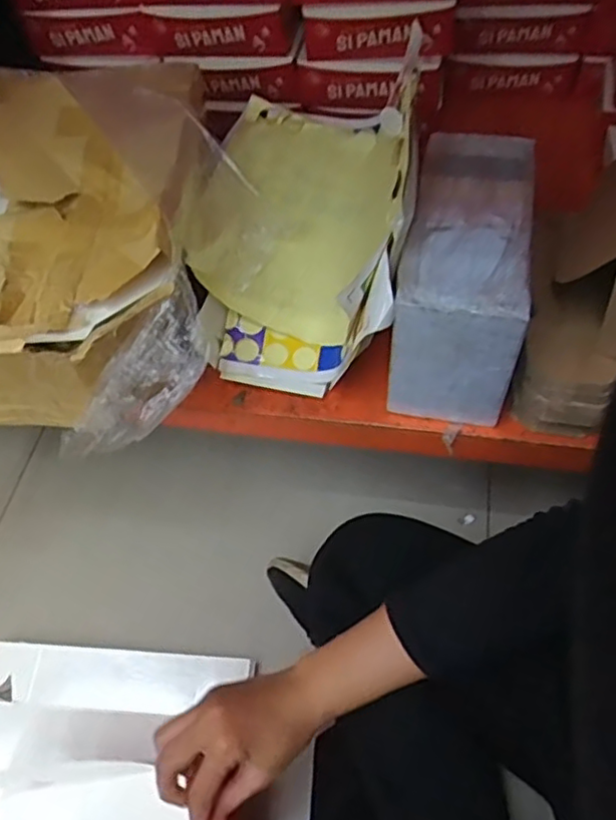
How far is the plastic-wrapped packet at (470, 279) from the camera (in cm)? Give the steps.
Edges: (477, 134), (451, 423)
Real span ≈ 28.1 cm
Span in the image = sqrt((477 - 451)^2 + (423 - 134)^2) = 290 px
Focal length ≈ 650 px
Depth = focal length * real span / span in the image = 650 * 28.1 / 290 = 63.0 cm
